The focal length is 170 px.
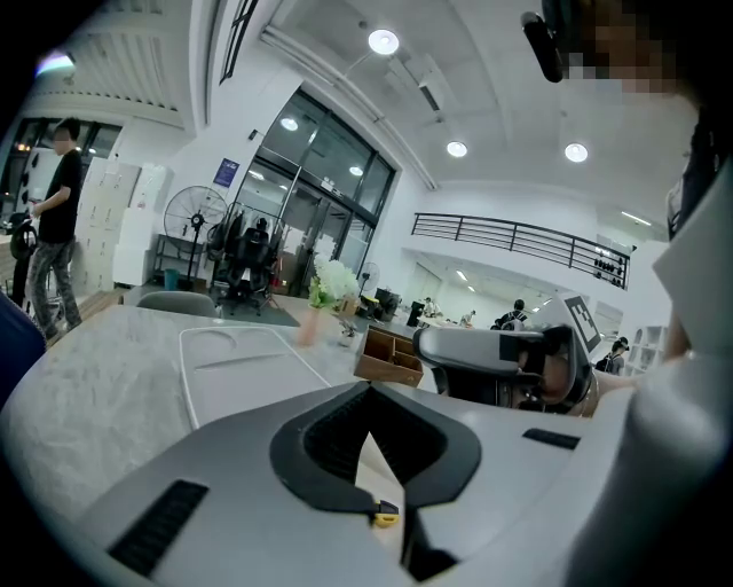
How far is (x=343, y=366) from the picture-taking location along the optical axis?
50.9 centimetres

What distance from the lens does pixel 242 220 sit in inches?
91.40

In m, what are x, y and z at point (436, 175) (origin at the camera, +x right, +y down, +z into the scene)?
(2.338, -3.982, 4.859)

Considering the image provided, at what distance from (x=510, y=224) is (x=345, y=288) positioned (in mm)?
5272

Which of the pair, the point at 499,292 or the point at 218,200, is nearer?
the point at 218,200

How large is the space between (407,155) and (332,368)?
5764mm

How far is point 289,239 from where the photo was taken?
3.420m

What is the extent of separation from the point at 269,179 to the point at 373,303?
12.055 feet

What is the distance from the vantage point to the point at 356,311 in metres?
4.524

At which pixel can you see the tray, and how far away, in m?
(247, 368), 0.236 m

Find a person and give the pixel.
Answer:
(45,228)

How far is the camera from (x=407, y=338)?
0.602 meters

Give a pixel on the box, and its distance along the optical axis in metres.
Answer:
(389, 358), 0.525 metres

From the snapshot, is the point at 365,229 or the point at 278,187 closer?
the point at 278,187

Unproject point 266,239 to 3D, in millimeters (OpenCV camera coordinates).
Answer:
(-1316, -744, 2033)

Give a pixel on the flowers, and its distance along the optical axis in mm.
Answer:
(336,282), 459 mm

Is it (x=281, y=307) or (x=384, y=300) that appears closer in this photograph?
(x=281, y=307)

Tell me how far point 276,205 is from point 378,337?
144.36 inches

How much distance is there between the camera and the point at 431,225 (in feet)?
16.667

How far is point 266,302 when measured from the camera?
2.721 meters

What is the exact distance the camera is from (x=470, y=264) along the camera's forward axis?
4321 mm

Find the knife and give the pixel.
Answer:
(387,519)
